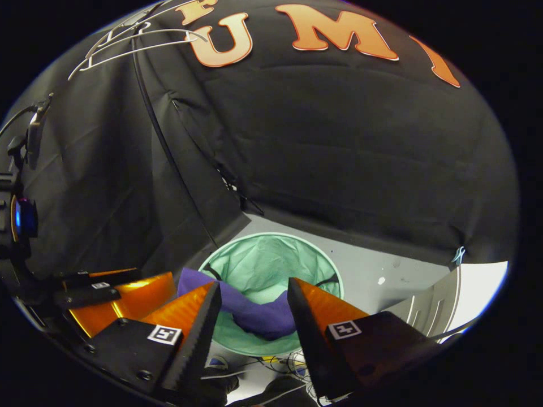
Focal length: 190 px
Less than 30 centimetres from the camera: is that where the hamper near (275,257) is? Nope
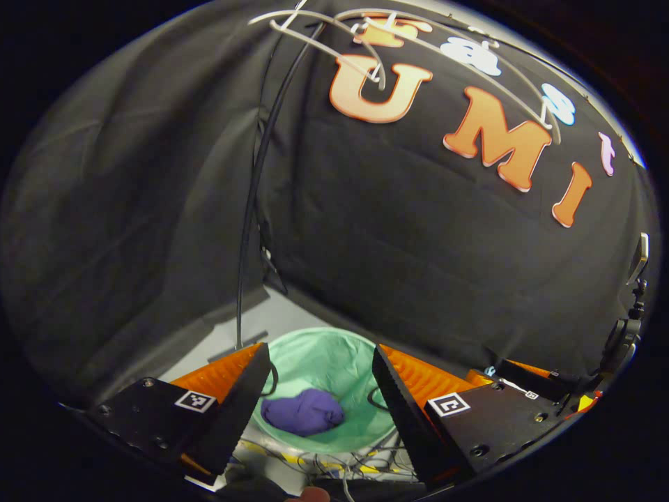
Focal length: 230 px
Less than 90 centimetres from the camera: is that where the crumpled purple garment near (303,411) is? Yep
